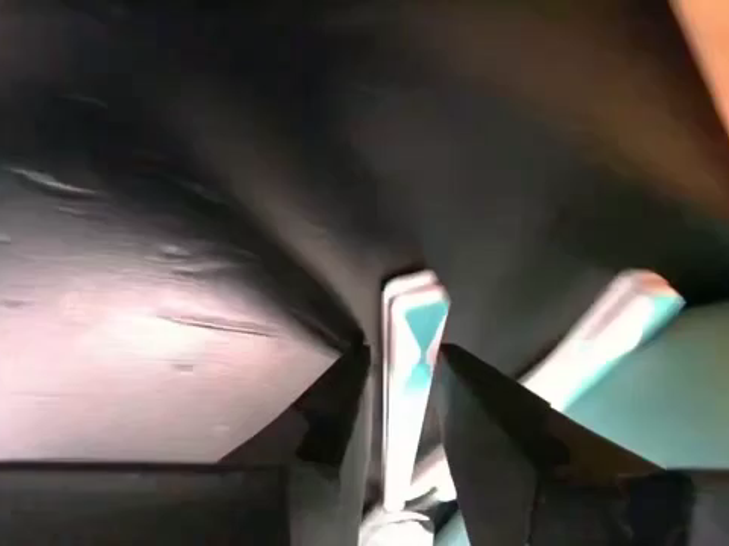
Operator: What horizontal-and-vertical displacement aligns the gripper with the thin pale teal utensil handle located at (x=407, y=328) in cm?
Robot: right: 0.1, up: 1.1
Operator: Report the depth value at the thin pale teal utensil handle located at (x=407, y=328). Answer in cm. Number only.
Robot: 10.1
